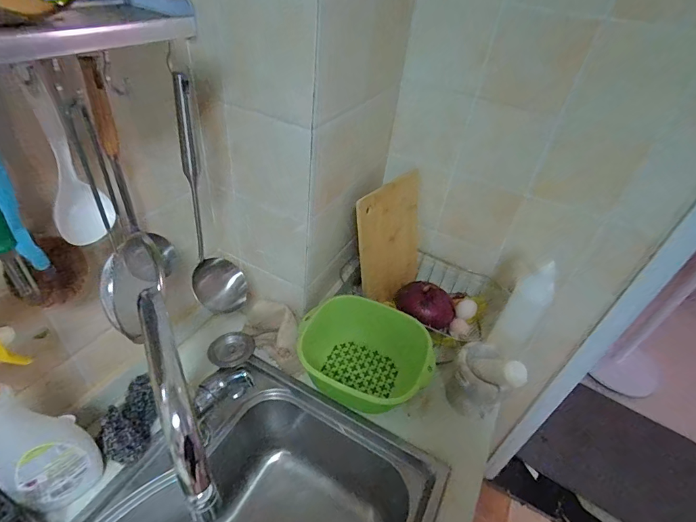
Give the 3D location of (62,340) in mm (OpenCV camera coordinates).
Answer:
(-400, 111, 535)

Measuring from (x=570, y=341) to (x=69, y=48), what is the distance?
40.42 inches

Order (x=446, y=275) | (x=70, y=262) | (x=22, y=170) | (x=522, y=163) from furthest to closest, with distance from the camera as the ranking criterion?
1. (x=446, y=275)
2. (x=522, y=163)
3. (x=70, y=262)
4. (x=22, y=170)

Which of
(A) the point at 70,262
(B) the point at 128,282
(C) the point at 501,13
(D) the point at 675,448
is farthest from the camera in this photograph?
(D) the point at 675,448

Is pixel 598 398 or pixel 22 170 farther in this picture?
pixel 598 398

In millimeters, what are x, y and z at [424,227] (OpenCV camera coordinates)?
(179, -78, 895)

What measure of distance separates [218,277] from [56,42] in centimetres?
34.8

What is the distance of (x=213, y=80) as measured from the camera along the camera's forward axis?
539 mm

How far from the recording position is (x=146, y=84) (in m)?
0.52

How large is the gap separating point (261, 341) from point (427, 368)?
32.1 centimetres

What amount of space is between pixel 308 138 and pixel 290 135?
31 mm

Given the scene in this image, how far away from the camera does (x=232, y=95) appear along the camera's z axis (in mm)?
541

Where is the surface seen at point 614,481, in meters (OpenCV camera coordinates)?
(1.011, 0.837, 1.448)

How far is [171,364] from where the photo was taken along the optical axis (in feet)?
1.00

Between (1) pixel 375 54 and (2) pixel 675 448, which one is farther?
(2) pixel 675 448

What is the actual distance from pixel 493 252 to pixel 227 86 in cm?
62.2

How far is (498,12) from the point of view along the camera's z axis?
61.2cm

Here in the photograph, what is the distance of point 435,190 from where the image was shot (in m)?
0.84

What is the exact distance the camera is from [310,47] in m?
0.46

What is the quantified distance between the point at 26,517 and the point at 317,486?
0.45 meters

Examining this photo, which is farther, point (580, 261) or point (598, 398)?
point (598, 398)

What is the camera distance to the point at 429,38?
0.69 meters

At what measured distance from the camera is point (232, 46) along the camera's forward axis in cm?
50.6
